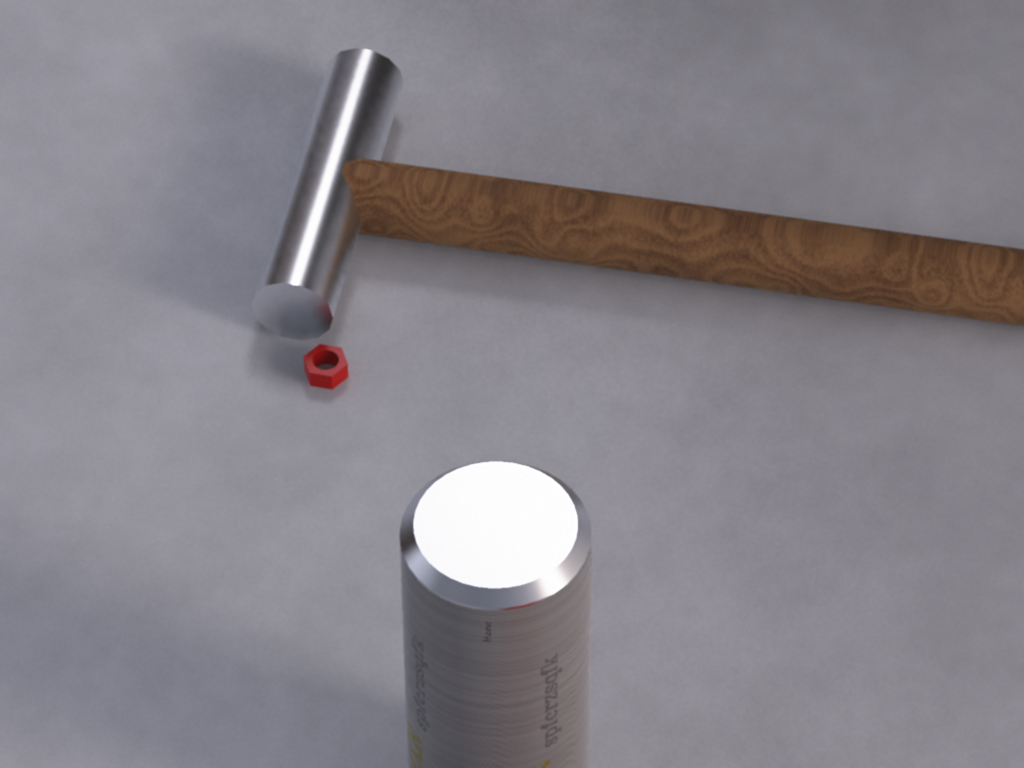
[INFO] Euclidean the surface at x=791, y=753–the hammer at x=581, y=227 (m): 0.21
[INFO] Euclidean the nut at x=322, y=358–the surface at x=148, y=583 (m): 0.10
[INFO] Euclidean the surface at x=457, y=645–the surface at x=415, y=481 (m): 0.19
[INFO] Euclidean the surface at x=495, y=610–the surface at x=57, y=402 (m): 0.27
[INFO] viewer distance to the hammer at x=581, y=227 (m): 1.48
[INFO] the surface at x=415, y=481 distance from viewpoint (m): 1.44
[INFO] depth reading for the nut at x=322, y=358 (m): 1.47
